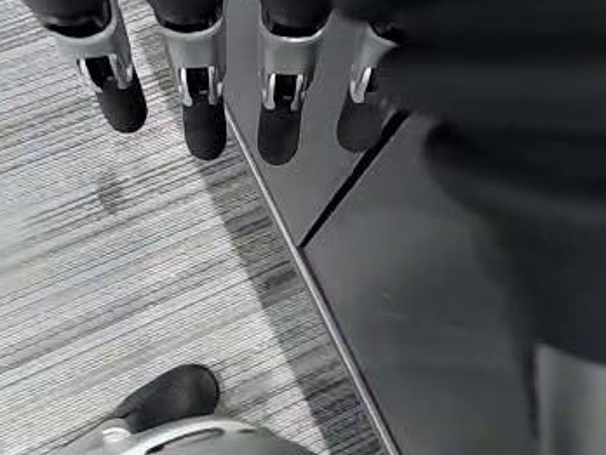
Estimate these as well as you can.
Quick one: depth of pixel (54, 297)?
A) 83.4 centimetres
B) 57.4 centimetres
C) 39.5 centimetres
B)

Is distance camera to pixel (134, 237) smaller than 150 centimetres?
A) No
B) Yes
B)

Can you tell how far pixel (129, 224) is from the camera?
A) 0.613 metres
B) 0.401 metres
A)

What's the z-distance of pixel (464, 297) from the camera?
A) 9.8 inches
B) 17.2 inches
A)

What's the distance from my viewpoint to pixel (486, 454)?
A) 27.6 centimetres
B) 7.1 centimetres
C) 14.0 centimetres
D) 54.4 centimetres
A)

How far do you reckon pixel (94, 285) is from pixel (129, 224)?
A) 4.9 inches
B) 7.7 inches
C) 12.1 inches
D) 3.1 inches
D)

